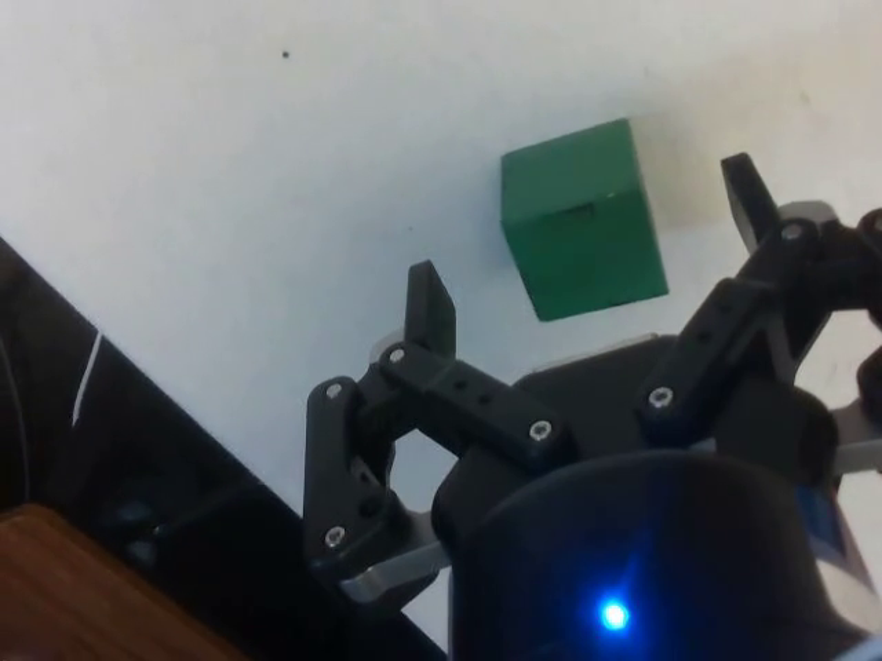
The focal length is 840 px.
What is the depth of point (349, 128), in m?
0.327
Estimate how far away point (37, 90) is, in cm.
32.7
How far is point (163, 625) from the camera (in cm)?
66.9
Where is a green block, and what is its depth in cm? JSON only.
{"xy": [576, 216], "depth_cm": 28.8}
